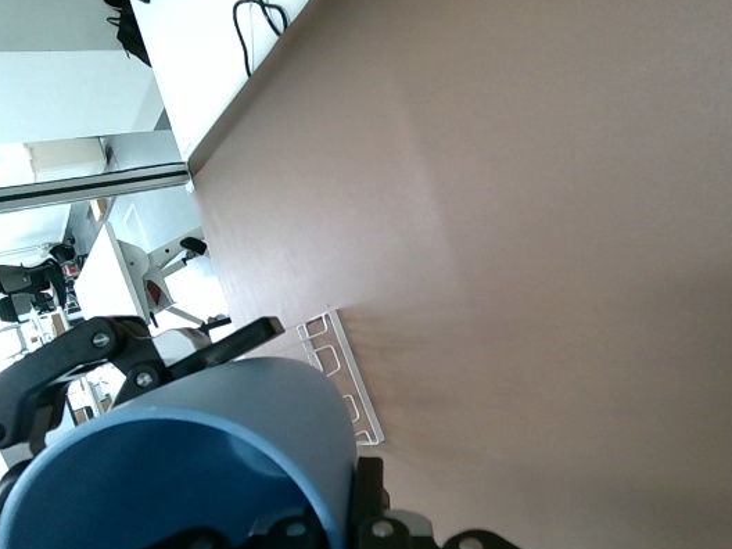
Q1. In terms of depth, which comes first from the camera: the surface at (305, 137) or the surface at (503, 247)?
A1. surface at (503, 247)

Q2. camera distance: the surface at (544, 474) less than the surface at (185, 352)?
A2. no

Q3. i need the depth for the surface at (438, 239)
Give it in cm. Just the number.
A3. 62.2

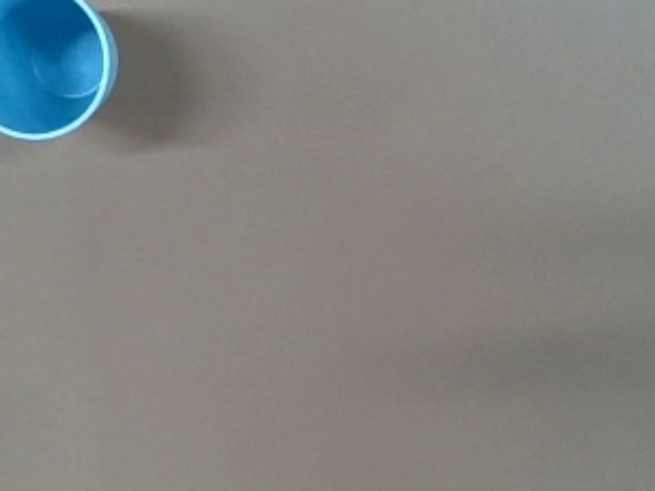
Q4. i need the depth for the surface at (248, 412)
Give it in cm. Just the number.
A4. 56.1

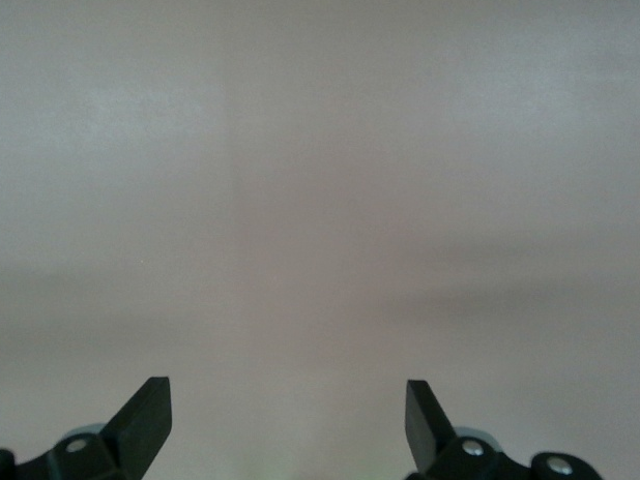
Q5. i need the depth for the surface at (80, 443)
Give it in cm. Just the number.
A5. 10.4

